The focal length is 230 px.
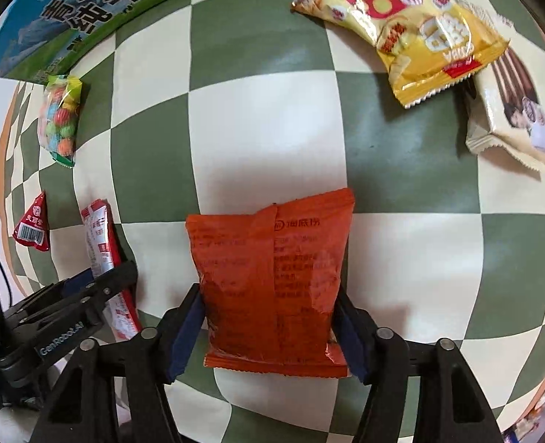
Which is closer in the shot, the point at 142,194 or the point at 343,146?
the point at 343,146

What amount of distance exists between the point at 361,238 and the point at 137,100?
6.28 inches

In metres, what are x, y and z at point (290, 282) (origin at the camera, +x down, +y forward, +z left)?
(0.023, 0.085, -0.007)

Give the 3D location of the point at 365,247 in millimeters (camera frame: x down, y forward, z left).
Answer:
(12, 101, -44)

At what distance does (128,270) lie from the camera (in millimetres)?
136

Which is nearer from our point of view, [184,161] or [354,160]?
[354,160]

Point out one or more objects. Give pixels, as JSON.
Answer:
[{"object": "blue carton", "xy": [47, 27]}, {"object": "cream wafer pack", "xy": [507, 119]}, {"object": "yellow panda bag", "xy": [415, 34]}]

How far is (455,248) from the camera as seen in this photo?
0.289 feet

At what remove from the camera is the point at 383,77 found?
0.277 feet

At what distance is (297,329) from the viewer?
0.086 m

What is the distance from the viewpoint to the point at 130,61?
11.4 cm

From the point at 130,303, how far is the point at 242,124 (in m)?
0.156

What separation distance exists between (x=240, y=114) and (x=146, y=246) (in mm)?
103

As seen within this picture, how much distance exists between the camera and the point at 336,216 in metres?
0.084

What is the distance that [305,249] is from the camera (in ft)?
0.274

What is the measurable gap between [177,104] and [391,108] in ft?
0.372

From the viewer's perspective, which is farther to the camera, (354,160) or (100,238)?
(100,238)

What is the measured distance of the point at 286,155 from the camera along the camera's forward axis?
103 millimetres
